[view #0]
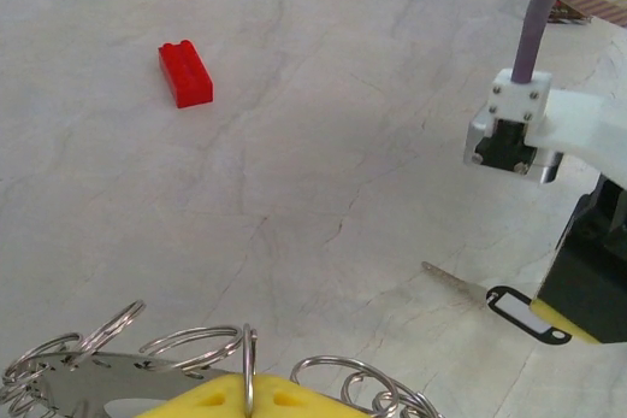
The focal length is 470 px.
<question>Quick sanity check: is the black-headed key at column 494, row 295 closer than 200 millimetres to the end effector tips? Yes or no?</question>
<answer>no</answer>
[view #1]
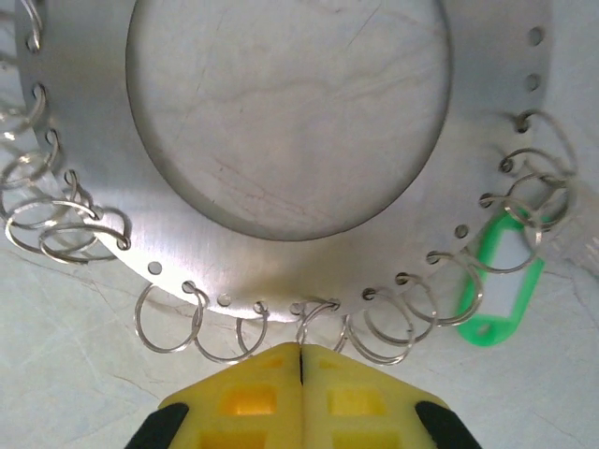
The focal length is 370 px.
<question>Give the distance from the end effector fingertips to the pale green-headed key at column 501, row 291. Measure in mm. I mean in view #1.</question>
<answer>75 millimetres</answer>
